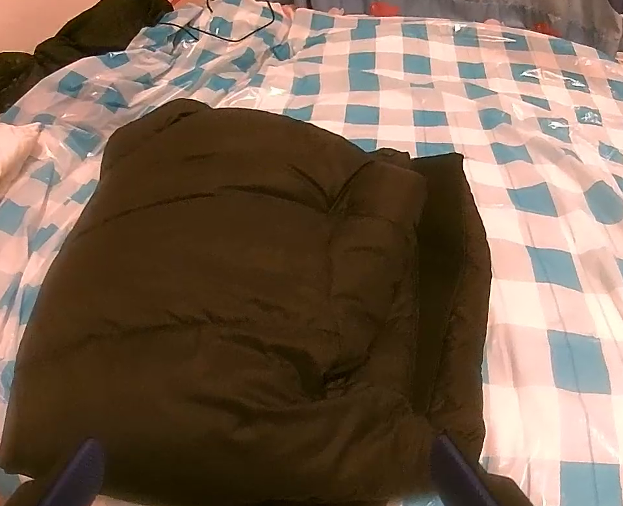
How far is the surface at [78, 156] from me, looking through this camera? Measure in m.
0.612
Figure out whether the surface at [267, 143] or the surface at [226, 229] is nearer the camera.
surface at [226, 229]
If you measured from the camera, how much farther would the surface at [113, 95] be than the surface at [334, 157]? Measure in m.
0.344
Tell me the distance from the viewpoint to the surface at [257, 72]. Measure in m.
0.795
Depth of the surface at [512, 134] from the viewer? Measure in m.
0.555
